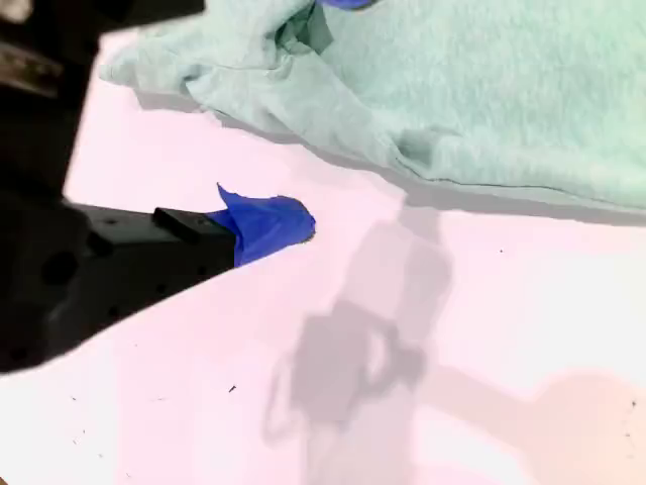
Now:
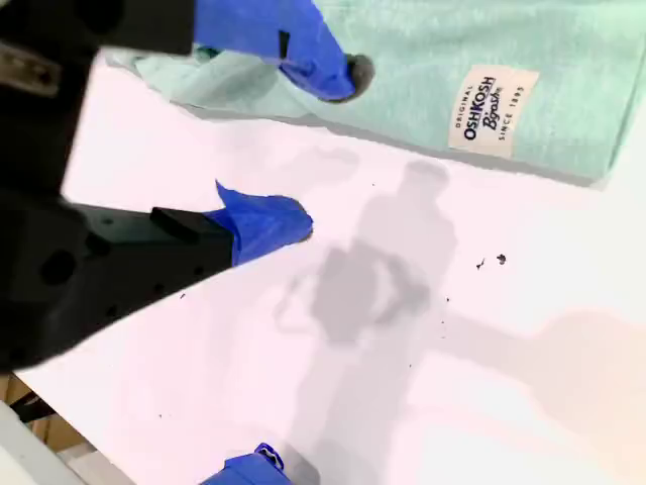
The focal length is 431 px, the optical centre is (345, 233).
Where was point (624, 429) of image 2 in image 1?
out of view
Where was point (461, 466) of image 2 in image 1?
out of view
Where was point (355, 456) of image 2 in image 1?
out of view
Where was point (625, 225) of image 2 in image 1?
out of view
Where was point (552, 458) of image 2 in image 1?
out of view
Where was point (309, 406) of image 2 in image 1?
out of view
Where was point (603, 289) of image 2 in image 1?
out of view
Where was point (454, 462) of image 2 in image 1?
out of view
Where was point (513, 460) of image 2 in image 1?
out of view
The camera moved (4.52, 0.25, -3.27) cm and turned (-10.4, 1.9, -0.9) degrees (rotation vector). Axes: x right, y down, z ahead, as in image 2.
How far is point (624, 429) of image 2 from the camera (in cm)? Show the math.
In image 1: out of view, so can't triangulate
Depth by eye ≈ 14.2 cm
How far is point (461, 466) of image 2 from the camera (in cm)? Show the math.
In image 1: out of view, so can't triangulate
Depth by eye ≈ 16.8 cm
